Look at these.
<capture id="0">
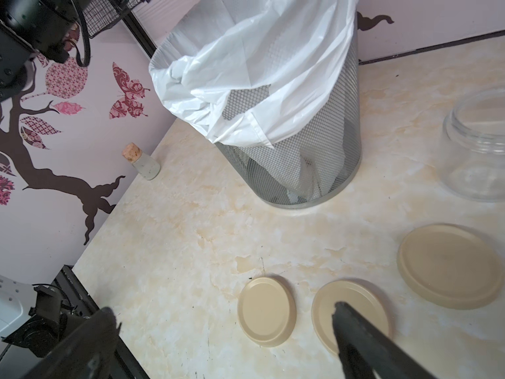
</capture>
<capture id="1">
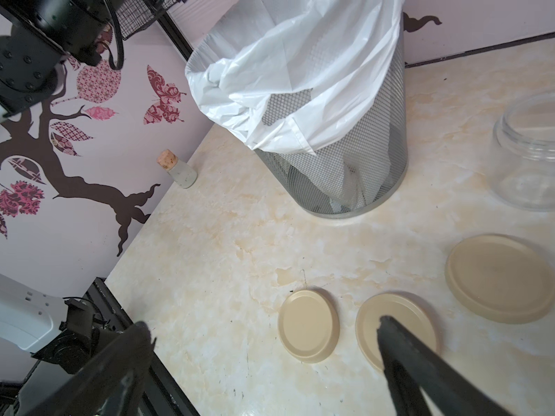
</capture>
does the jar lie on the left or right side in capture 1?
Right.
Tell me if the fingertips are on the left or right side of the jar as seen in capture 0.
Left.
